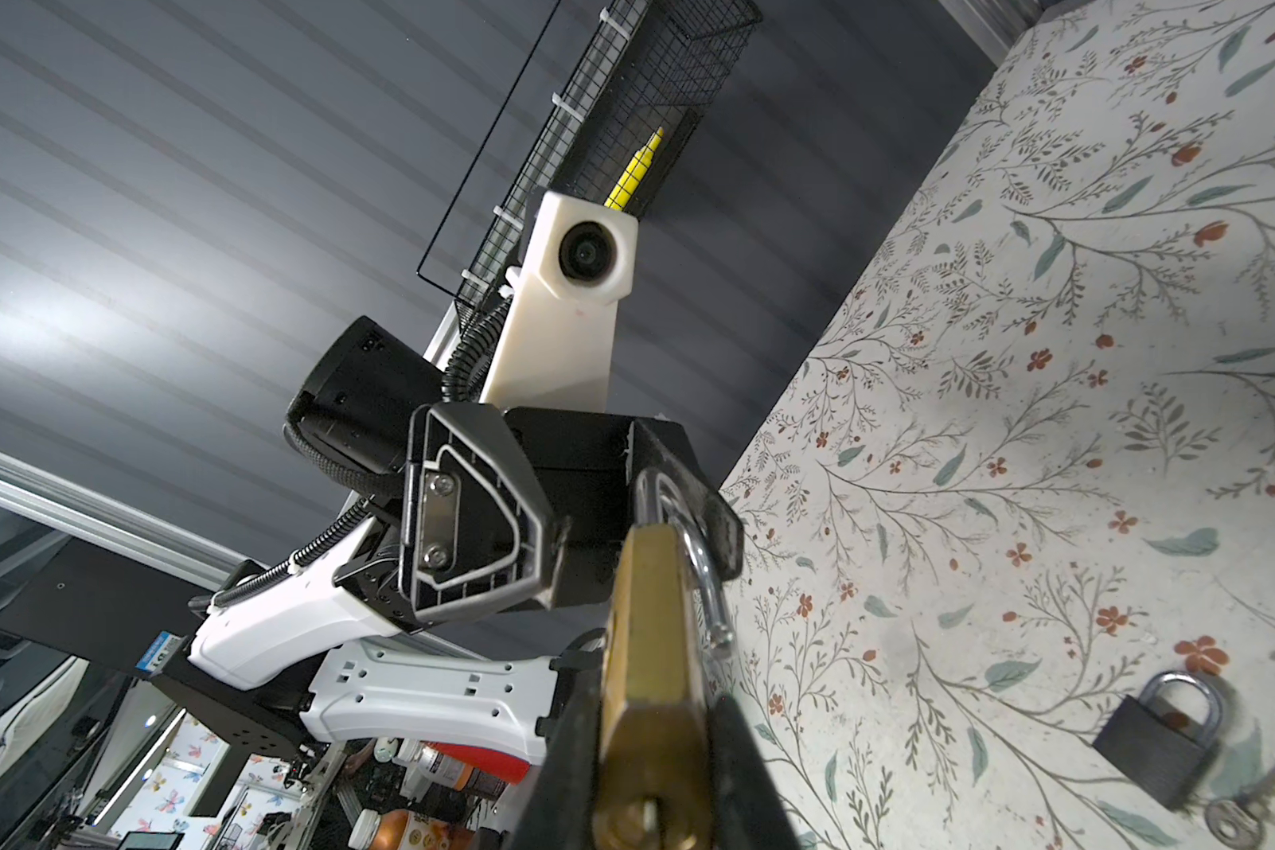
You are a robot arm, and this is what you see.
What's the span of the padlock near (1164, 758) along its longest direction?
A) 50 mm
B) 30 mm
A
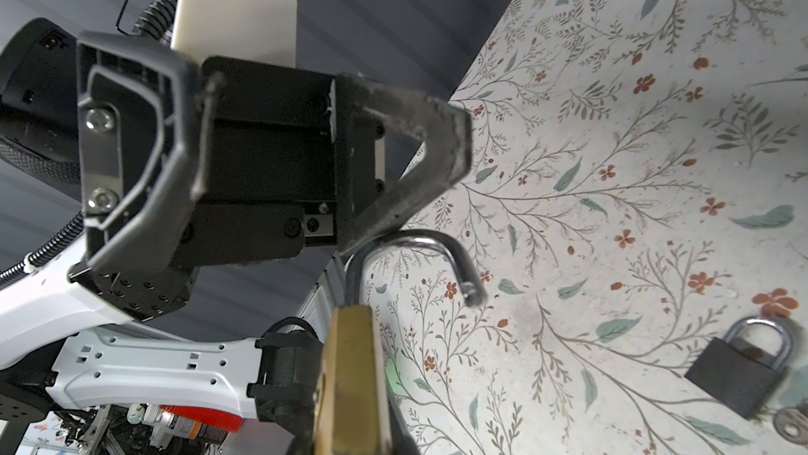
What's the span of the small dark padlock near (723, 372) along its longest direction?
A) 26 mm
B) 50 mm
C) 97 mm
B
